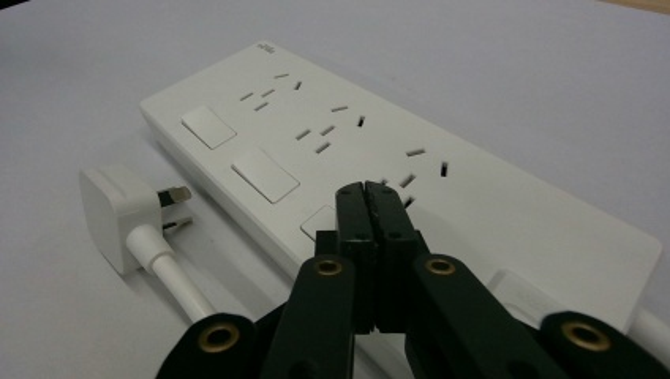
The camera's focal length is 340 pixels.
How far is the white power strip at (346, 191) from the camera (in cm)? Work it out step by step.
Real size ~ 21.2 cm
Endpoints: (153, 95), (622, 329)
Size in pixels = sqrt((622 - 153)**2 + (329 - 95)**2) = 524 px
Distance from the camera = focal length * real size / size in pixels = 340 * 21.2 / 524 = 13.8 cm
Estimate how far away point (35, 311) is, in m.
0.133
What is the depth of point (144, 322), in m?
0.127
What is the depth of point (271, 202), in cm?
12.8
